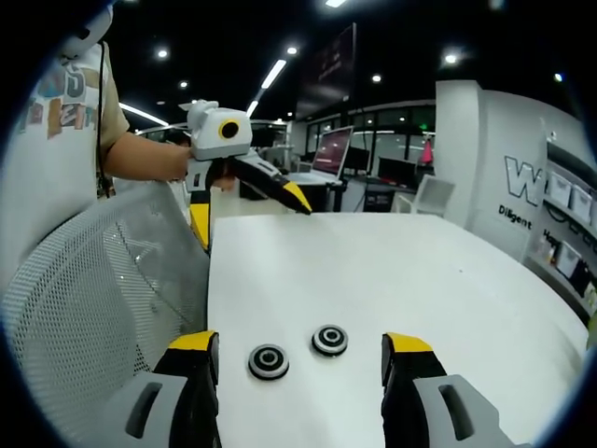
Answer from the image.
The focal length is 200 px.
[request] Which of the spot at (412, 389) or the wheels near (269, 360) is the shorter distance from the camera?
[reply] It's the spot at (412, 389).
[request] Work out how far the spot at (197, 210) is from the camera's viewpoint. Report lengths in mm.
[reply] Depth: 200 mm.
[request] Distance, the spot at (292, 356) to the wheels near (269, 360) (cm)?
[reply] That's roughly 3.8 cm.
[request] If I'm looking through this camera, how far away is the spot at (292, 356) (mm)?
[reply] It's about 201 mm away.
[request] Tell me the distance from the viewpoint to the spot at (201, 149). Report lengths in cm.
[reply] That's 20.4 cm.
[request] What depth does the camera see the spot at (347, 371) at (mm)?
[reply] The spot at (347, 371) sits about 183 mm away.
